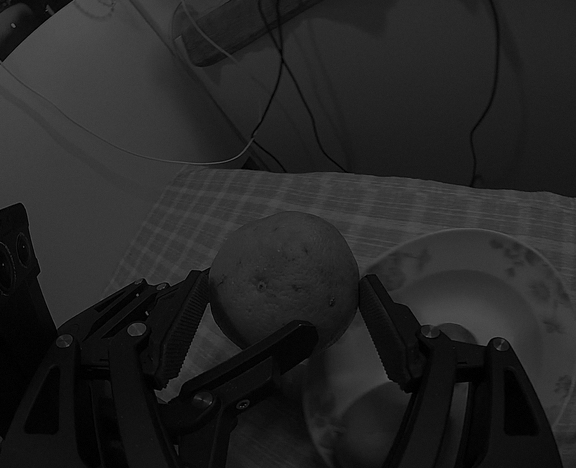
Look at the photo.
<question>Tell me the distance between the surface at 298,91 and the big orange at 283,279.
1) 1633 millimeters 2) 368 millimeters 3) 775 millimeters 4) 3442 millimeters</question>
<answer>2)</answer>
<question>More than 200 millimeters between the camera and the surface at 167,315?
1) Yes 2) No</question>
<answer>2)</answer>
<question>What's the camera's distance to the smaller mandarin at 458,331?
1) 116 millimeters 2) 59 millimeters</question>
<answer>1)</answer>
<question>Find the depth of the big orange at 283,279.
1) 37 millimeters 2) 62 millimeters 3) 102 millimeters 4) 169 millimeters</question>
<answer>3)</answer>
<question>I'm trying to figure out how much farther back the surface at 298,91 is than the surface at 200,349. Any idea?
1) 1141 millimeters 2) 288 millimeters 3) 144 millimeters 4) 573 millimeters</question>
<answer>3)</answer>
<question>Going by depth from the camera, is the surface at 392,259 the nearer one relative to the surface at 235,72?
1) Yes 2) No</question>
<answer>1)</answer>
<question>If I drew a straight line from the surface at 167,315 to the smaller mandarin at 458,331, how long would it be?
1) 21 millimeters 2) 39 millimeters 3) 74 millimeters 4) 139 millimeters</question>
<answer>4)</answer>
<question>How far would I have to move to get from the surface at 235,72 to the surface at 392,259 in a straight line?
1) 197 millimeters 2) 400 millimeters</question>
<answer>2)</answer>
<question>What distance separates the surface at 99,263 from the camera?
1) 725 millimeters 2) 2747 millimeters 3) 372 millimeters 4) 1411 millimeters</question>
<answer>3)</answer>
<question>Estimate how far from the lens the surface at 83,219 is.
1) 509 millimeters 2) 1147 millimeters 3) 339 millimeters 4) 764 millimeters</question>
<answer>3)</answer>
